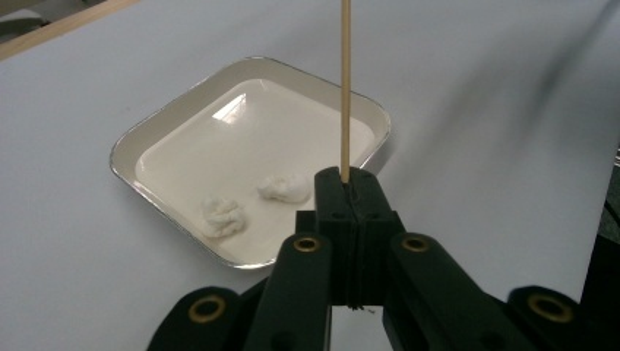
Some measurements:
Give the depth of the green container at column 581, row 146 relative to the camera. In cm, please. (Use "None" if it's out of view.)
None
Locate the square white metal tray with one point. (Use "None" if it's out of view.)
column 168, row 116
